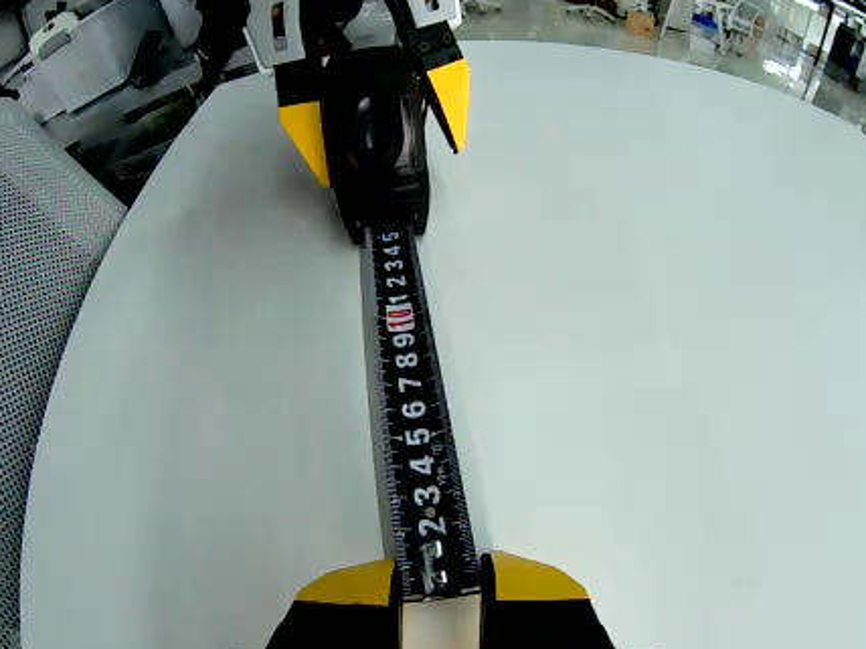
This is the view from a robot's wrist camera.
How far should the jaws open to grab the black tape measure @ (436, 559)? 0.9 inches.
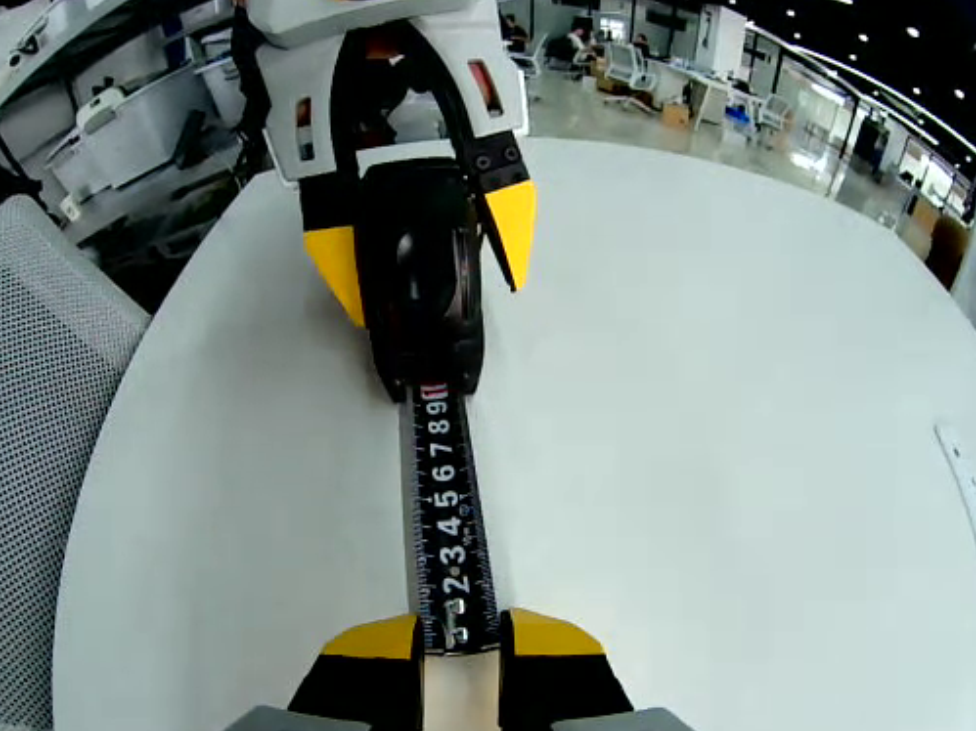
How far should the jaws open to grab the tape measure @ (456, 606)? 0.9 inches.
